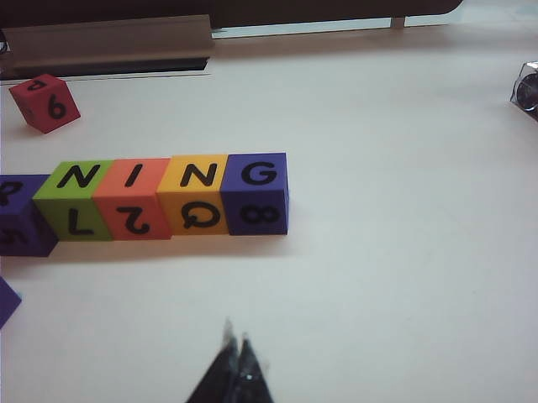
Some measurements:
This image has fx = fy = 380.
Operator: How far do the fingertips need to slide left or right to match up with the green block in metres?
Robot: 0.168 to the left
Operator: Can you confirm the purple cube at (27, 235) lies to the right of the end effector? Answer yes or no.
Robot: no
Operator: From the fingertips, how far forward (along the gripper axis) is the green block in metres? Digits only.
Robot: 0.203
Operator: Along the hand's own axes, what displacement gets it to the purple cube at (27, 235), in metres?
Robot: 0.202 to the left, 0.112 down, 0.192 forward
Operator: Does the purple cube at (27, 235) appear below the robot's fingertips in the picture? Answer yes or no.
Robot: no
